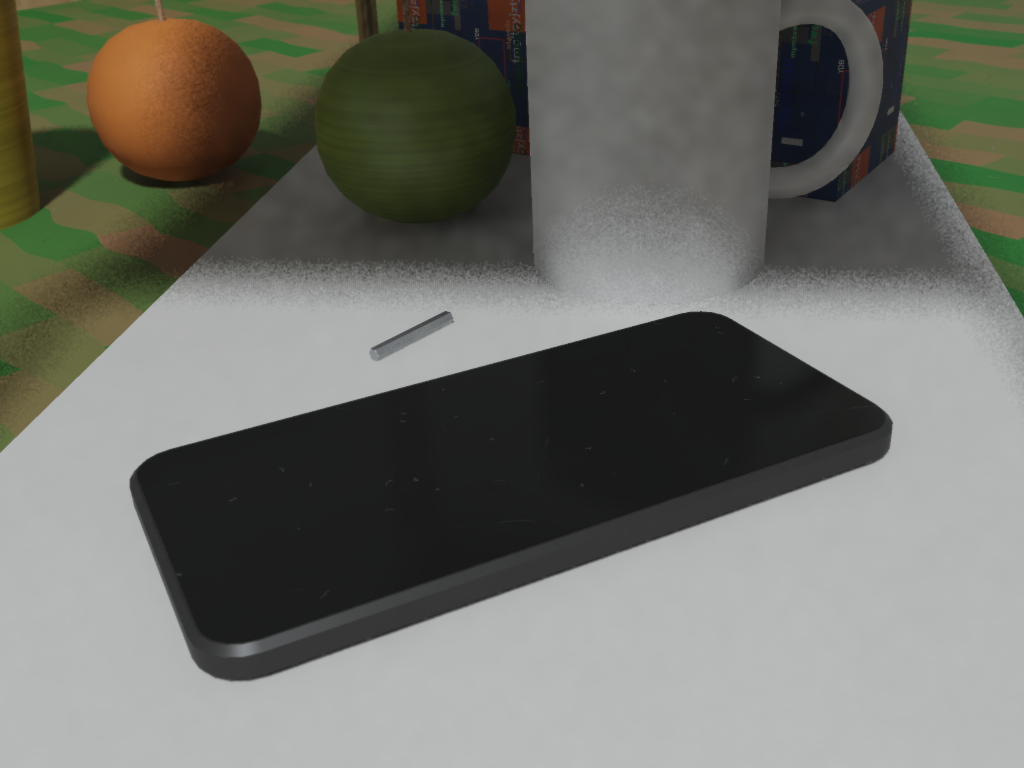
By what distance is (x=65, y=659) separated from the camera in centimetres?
20.8

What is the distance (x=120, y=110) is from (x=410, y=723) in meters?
0.338

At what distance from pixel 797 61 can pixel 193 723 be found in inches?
11.99

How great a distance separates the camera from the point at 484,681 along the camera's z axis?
199mm

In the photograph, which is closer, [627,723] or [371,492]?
[627,723]

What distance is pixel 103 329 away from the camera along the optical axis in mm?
356

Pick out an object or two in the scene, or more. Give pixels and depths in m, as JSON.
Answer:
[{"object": "phone", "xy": [481, 484], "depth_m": 0.239}, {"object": "mug", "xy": [671, 139], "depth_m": 0.313}]

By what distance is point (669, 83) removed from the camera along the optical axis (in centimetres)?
30.6

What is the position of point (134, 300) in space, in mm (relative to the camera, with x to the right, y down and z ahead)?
(-125, -28, 375)

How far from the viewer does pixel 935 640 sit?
7.99 inches

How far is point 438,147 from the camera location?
0.369 meters

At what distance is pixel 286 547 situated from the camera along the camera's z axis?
0.222 meters

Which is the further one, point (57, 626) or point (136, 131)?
point (136, 131)

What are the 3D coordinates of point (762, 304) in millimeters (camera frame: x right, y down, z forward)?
(74, -23, 333)

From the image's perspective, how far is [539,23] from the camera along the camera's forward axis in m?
0.318

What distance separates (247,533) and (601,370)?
99 millimetres

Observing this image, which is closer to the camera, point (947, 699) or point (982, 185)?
point (947, 699)

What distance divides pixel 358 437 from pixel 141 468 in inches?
1.89
